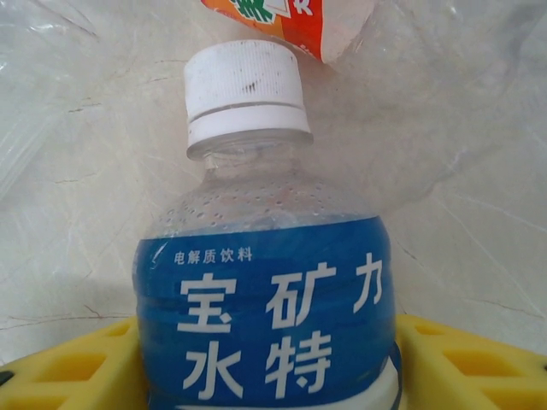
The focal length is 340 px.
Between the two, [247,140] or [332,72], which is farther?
[332,72]

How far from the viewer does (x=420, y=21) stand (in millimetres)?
114

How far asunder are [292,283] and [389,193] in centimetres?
6.9

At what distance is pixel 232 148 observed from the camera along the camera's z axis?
80 millimetres

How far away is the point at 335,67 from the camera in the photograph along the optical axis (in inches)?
4.62

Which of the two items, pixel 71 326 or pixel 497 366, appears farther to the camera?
pixel 71 326

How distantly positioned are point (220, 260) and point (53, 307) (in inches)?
4.12

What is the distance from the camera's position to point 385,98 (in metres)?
0.116

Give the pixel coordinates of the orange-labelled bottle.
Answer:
(282, 17)

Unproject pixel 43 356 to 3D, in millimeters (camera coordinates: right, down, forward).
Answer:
(-46, 31, 68)

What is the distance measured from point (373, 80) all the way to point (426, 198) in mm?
45

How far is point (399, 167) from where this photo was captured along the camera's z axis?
0.378ft

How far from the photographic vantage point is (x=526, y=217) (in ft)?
0.364

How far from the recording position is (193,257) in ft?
0.207

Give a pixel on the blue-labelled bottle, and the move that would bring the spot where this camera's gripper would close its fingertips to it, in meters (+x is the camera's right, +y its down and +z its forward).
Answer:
(265, 316), offset (-0.002, -0.015, -0.033)

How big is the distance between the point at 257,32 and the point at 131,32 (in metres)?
0.048

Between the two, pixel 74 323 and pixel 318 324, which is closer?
pixel 318 324

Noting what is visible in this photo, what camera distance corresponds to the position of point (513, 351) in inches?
2.65

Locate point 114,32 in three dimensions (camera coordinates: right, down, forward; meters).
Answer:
(-0.059, -0.066, 0.126)
